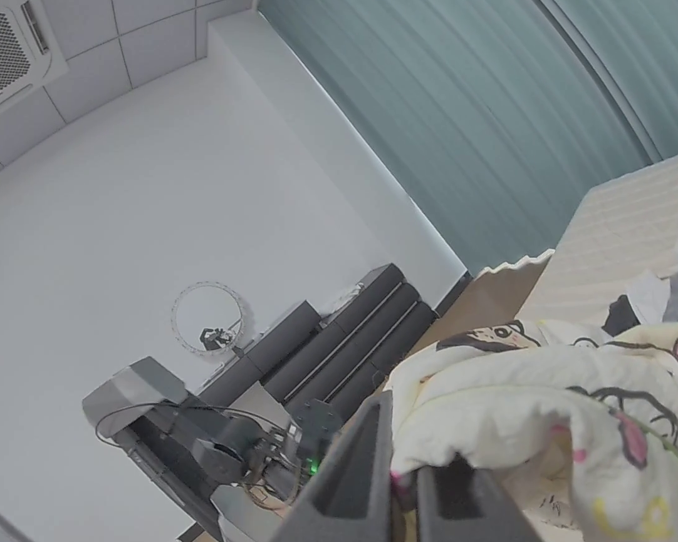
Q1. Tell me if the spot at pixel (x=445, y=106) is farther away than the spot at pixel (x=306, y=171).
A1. No.

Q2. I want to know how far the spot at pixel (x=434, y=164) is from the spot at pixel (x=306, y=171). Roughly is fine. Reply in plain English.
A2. Approximately 1.0 meters.

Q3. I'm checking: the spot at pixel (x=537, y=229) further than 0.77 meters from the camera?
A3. Yes.

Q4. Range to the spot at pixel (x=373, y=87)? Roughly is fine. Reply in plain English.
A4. About 1.9 meters from the camera.

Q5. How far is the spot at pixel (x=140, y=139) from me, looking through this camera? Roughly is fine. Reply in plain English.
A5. The depth is 2.2 meters.

